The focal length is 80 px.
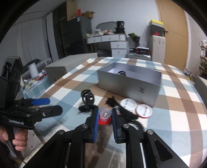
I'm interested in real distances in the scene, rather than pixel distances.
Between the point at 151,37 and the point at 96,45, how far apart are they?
147.5 cm

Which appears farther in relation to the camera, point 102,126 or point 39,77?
point 39,77

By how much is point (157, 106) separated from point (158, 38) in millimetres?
1578

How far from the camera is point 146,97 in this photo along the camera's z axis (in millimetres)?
173

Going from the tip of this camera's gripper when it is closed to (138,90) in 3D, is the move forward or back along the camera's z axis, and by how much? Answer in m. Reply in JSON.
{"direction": "forward", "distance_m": 0.050}

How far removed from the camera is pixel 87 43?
1.71m

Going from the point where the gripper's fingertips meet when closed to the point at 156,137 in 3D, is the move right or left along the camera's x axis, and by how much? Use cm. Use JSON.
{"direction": "right", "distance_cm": 4.7}

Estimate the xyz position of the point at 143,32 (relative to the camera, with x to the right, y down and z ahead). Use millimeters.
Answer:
(922, -1412, 1431)

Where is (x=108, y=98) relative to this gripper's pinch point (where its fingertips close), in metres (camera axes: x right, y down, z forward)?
(0.006, -0.013, 0.078)

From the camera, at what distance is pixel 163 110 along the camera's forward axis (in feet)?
0.53

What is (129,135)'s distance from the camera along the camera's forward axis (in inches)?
2.43

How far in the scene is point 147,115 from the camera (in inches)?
6.16

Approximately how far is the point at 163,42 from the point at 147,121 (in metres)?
1.65

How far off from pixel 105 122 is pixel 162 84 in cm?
27.3

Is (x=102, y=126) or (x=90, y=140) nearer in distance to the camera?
(x=90, y=140)

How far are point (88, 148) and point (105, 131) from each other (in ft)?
0.16

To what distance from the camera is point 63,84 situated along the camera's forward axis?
320mm

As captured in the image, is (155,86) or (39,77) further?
(39,77)

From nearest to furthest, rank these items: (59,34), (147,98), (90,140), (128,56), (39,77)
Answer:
(90,140) → (147,98) → (39,77) → (128,56) → (59,34)

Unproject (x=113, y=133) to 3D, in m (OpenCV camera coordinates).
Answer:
(0.014, 0.084, 0.136)

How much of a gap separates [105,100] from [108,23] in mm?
2193

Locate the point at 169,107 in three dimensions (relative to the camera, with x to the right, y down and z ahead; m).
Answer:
(0.176, 0.048, 0.162)

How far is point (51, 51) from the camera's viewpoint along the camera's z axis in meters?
2.30

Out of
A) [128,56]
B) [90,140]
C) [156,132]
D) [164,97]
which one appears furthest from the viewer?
[128,56]

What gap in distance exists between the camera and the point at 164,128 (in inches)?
4.72

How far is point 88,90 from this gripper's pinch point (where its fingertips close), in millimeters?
77

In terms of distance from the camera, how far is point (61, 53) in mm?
2221
